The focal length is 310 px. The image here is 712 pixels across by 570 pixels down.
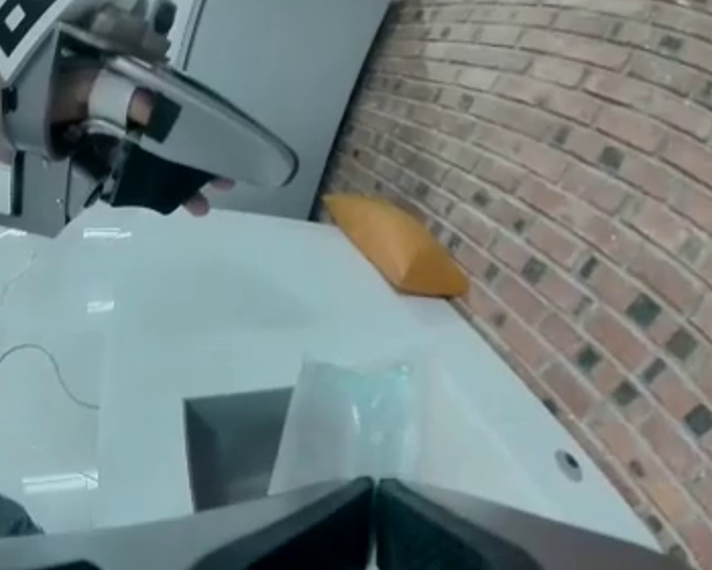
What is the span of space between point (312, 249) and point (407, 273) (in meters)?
0.226

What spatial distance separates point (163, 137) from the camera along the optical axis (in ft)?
0.428

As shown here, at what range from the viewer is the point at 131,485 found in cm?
18.4

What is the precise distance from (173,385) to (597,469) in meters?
0.624

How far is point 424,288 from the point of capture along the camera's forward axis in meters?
0.593

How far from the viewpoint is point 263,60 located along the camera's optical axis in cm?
75.7

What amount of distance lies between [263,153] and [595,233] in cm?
51.7

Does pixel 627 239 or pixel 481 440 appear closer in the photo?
pixel 481 440

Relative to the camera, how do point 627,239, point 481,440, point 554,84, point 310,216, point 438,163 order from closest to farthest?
1. point 481,440
2. point 627,239
3. point 554,84
4. point 438,163
5. point 310,216

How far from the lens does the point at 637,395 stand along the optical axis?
0.344 meters

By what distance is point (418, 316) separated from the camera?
22.51 inches

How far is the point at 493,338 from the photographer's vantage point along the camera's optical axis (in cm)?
57.8

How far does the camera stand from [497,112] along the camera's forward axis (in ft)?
1.913

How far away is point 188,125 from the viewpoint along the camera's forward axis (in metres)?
0.130

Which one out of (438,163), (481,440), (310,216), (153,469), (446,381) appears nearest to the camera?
(153,469)

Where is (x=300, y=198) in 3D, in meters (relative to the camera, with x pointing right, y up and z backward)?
(-0.199, 0.309, -1.082)

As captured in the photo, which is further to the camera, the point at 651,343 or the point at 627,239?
the point at 627,239

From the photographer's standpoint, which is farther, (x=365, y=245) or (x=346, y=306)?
(x=365, y=245)

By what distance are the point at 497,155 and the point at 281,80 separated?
641 millimetres

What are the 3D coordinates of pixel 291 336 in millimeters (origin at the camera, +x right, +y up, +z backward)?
(-88, -70, -409)

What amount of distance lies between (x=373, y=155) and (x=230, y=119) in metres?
0.878

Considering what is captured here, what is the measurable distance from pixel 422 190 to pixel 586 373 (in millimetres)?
562

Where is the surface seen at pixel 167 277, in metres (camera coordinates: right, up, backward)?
(-0.279, 0.016, -0.422)
